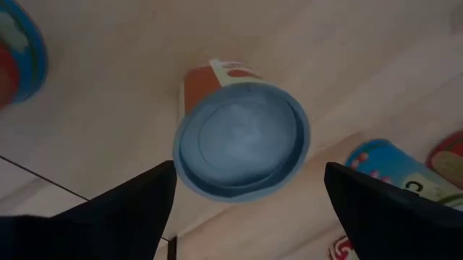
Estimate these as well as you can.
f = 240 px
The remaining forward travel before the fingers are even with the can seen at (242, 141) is 0.008 m.
